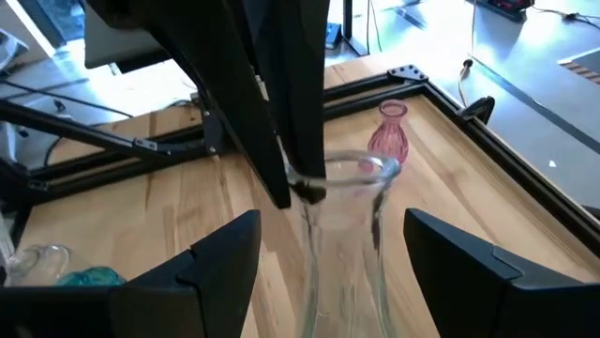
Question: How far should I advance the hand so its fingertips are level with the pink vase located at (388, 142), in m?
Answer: 0.325 metres.

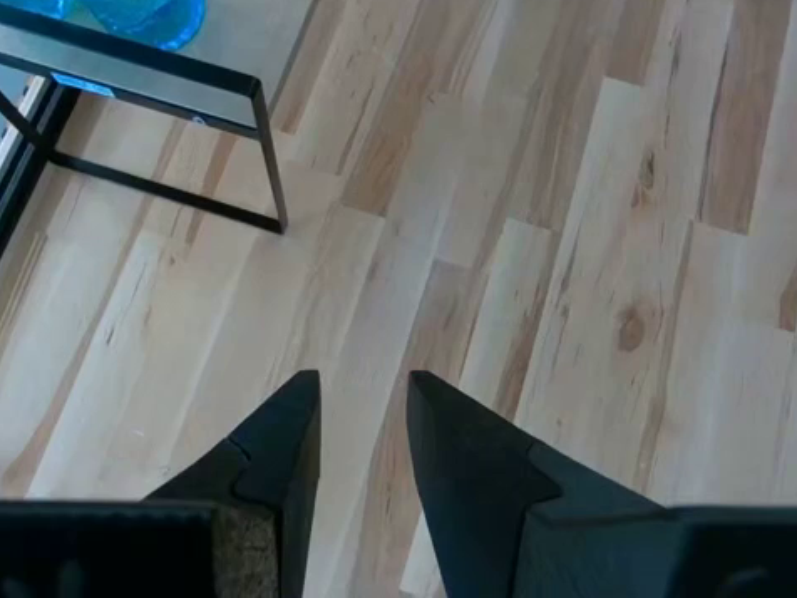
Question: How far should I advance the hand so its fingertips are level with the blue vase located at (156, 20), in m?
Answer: 0.201 metres.

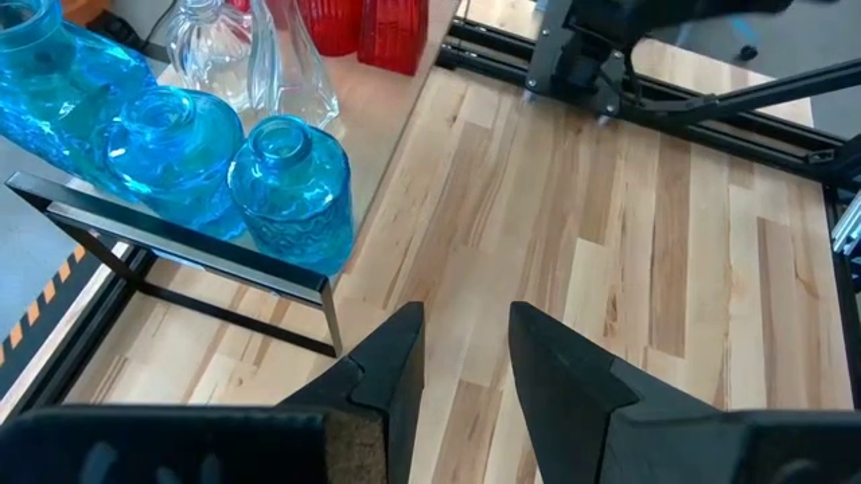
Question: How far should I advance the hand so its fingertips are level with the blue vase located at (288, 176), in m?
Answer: 0.110 metres.

